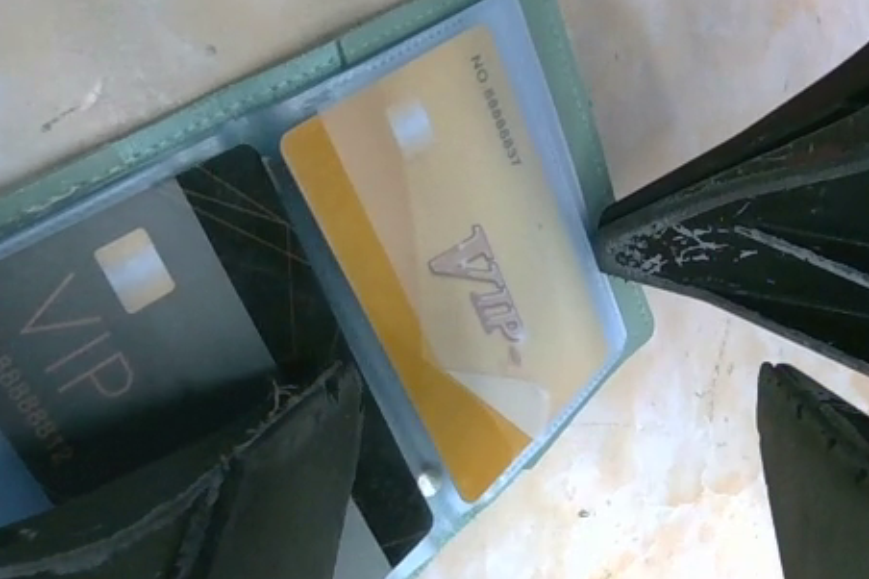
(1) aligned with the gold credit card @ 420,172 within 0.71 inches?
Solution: no
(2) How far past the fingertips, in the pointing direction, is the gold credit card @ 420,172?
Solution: 3.7 centimetres
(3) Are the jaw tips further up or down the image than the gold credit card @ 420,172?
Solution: down
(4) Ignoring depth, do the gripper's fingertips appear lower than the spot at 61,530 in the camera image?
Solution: no
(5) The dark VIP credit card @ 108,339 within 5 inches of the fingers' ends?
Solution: yes
